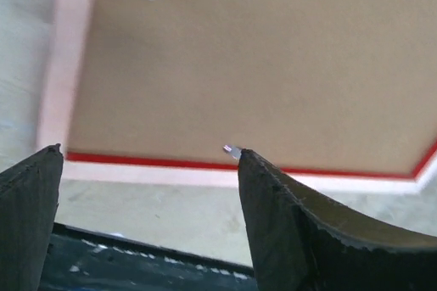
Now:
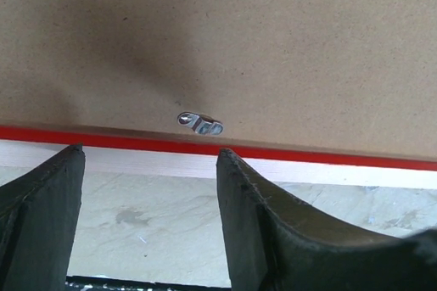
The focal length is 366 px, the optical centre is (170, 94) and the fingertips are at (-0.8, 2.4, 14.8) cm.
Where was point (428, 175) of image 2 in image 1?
[384, 183]
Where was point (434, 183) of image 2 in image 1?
[388, 189]
